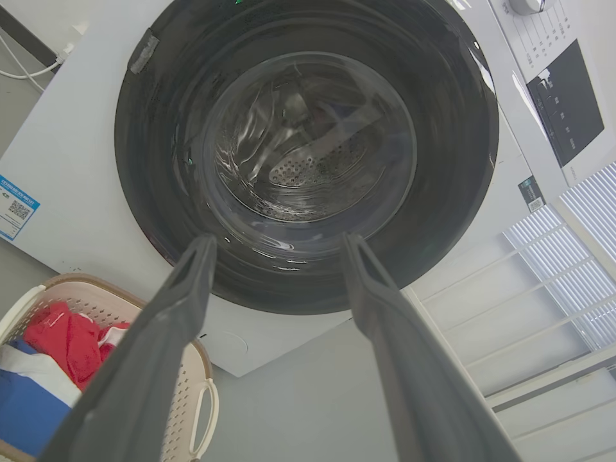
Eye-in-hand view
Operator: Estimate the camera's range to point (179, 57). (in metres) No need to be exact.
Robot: 0.34 metres
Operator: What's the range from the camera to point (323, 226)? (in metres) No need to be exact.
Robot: 0.55 metres
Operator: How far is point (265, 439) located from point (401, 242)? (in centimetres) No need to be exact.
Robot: 58 centimetres
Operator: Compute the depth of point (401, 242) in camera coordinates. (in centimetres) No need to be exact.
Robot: 50 centimetres
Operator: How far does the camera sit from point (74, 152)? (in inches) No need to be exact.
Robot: 16 inches
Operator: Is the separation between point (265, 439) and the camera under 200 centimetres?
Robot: yes
